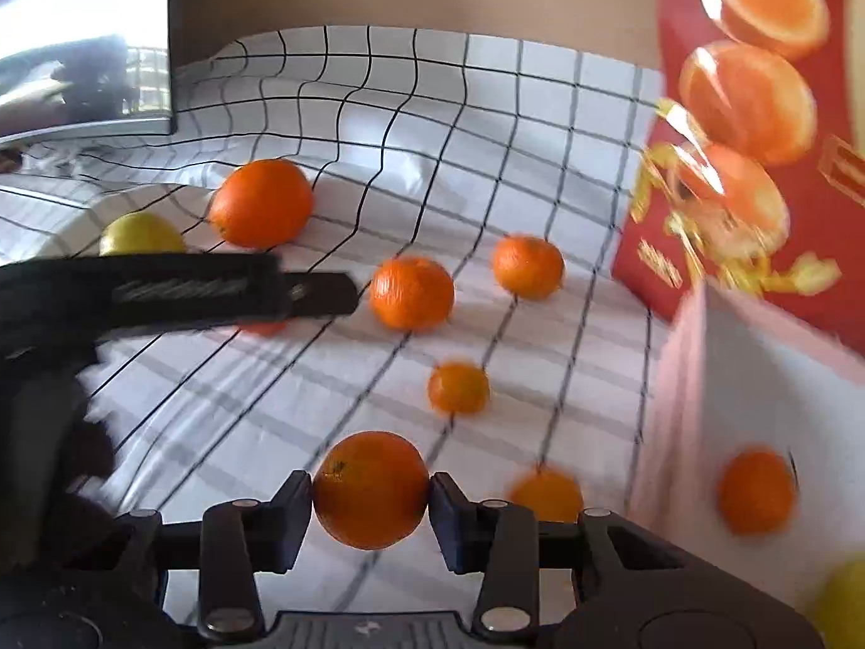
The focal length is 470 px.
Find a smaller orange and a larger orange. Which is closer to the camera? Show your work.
Smaller orange: at (528, 266), depth: about 27.5 cm
Larger orange: at (371, 485), depth: about 11.8 cm
Depths: 11.8 < 27.5
Answer: larger orange
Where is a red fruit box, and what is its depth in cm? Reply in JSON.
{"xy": [724, 193], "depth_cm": 20.2}
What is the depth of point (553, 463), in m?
0.207
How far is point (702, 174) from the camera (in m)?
0.211
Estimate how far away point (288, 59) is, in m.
0.378
